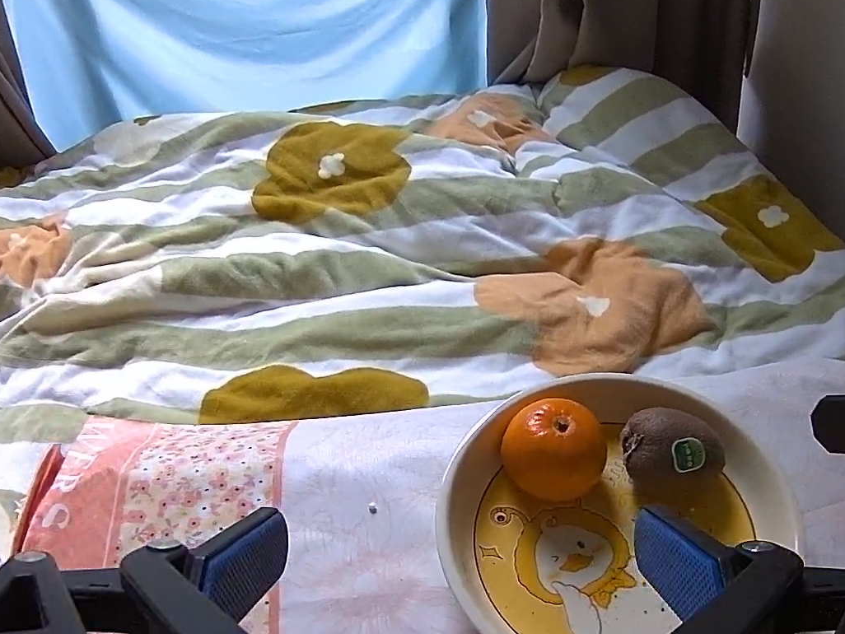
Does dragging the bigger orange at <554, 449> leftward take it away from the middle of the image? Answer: No
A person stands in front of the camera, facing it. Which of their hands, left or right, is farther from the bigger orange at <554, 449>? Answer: Right
